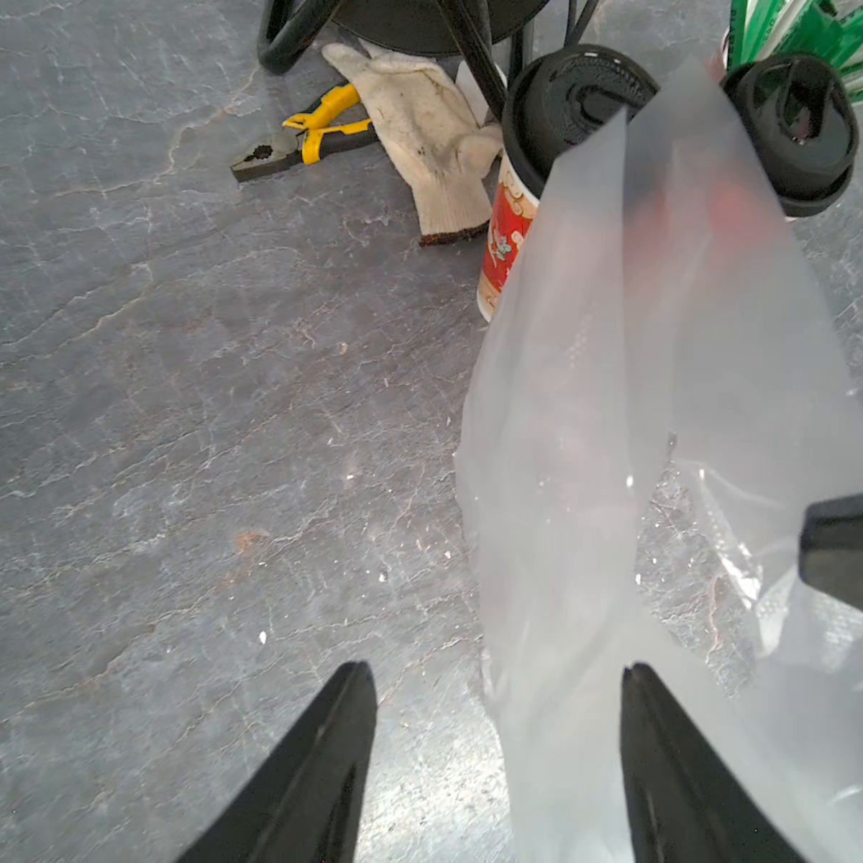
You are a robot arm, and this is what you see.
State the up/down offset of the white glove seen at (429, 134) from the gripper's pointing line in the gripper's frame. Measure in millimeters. 106 mm up
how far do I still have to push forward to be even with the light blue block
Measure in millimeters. can't see any light blue block
